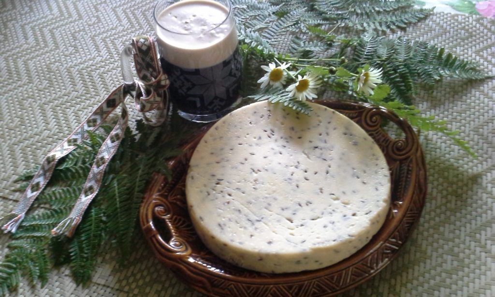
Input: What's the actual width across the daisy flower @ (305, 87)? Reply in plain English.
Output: Looks like 34 mm.
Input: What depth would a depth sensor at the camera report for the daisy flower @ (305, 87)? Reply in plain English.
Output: Close to 722 mm.
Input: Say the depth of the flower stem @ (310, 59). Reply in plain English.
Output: The depth is 791 mm.
